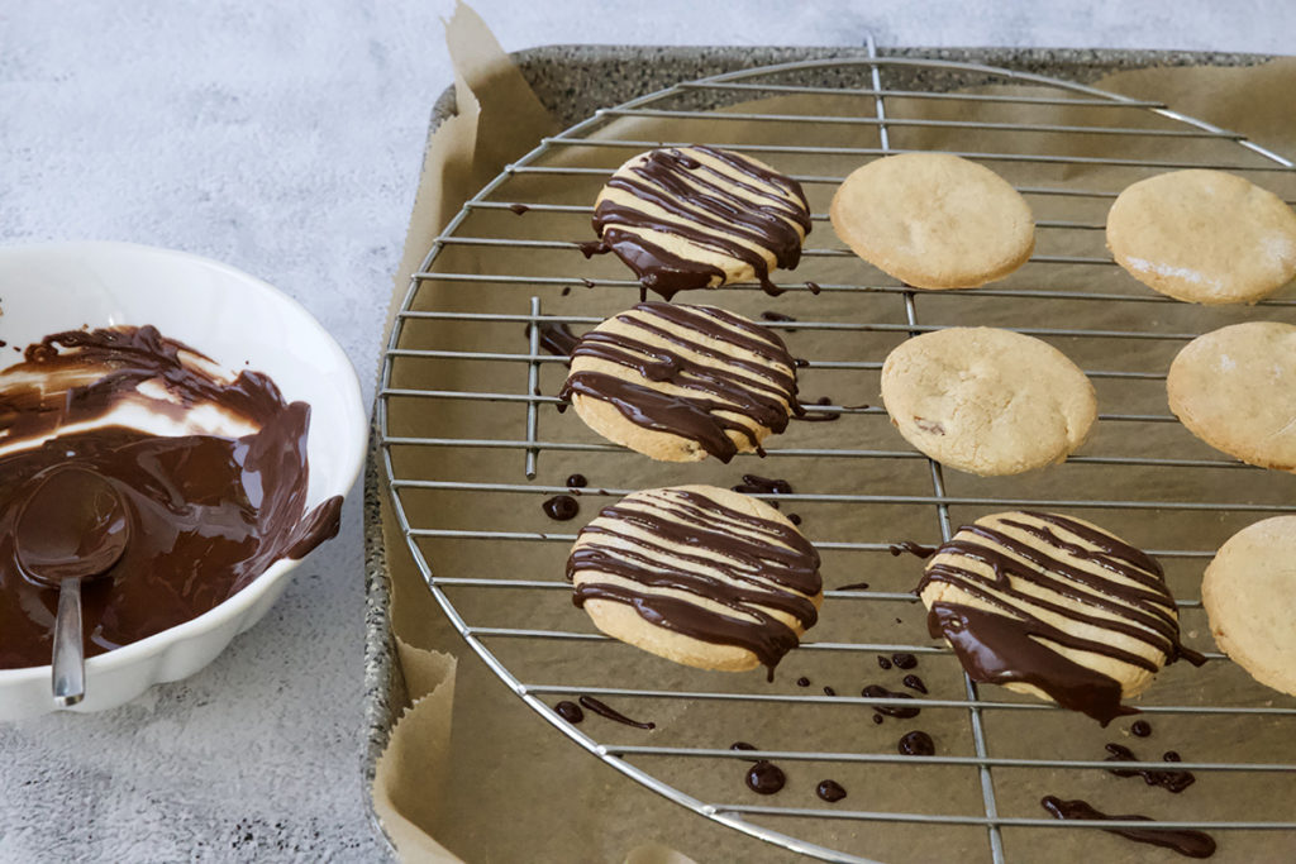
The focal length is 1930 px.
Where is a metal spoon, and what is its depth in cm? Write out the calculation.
Position in the image: (70, 555)
Edge pixels: (65, 706), (72, 466)
Size in pixels = sqrt((72 - 65)^2 + (706 - 466)^2) = 240 px
Actual size ≈ 6.2 cm
Distance from the camera = focal length * actual size / size in pixels = 1930 * 6.2 / 240 = 49.9 cm
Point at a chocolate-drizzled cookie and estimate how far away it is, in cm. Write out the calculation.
Position in the image: (1054, 610)
Edge pixels: (927, 566), (1199, 659)
Size in pixels = sqrt((1199 - 927)^2 + (659 - 566)^2) = 287 px
Actual size ≈ 7.4 cm
Distance from the camera = focal length * actual size / size in pixels = 1930 * 7.4 / 287 = 49.8 cm
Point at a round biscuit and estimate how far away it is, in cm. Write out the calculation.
Position in the image: (987, 400)
Edge pixels: (881, 380), (1094, 419)
Size in pixels = sqrt((1094 - 881)^2 + (419 - 380)^2) = 217 px
Actual size ≈ 6.1 cm
Distance from the camera = focal length * actual size / size in pixels = 1930 * 6.1 / 217 = 54.3 cm
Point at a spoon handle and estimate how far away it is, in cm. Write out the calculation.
Position in the image: (68, 647)
Edge pixels: (68, 580), (68, 706)
Size in pixels = 706 - 580 = 126 px
Actual size ≈ 3.0 cm
Distance from the camera = focal length * actual size / size in pixels = 1930 * 3.0 / 126 = 46.0 cm
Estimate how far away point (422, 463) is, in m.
0.56
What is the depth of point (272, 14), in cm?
72.1
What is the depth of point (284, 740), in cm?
51.5
